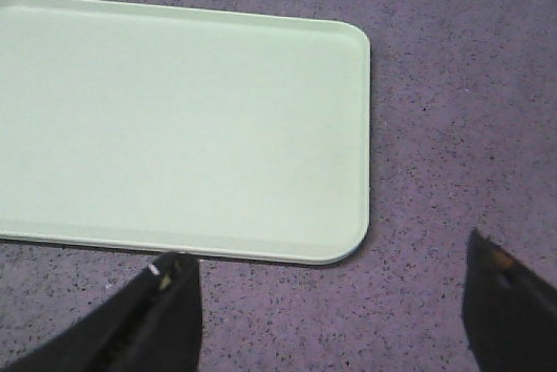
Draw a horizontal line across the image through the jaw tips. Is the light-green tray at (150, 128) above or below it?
The light-green tray at (150, 128) appears above the jaw tips in the image.
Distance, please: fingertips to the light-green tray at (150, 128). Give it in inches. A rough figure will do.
13 inches away.
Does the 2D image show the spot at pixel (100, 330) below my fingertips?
Yes.
